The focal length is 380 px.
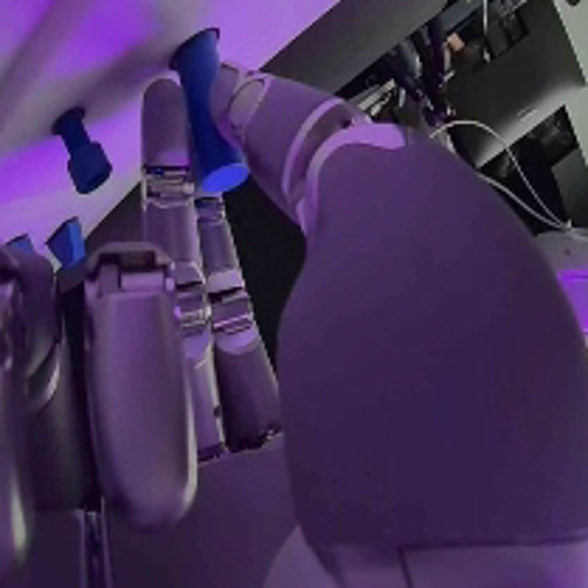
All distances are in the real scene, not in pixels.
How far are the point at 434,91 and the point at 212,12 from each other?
67.1 cm

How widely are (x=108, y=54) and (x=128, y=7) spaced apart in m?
0.02

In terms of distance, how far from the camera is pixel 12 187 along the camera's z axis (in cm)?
11.6

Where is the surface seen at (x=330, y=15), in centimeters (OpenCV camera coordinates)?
(2.4, -14.2, 21.6)

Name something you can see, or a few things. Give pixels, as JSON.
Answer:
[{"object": "small blue peg", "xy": [212, 113]}]

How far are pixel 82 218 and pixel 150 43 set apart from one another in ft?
0.44

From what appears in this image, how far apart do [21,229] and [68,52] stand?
10.2cm

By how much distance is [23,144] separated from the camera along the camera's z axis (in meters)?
0.10

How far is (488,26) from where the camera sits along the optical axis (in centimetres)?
117.7

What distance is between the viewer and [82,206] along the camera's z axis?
192 millimetres

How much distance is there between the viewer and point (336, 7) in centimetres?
20.7

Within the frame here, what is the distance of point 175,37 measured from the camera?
0.12m

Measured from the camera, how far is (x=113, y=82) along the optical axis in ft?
0.36

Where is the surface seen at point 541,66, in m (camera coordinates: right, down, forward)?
(0.924, -0.643, 1.116)

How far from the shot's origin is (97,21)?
80 millimetres
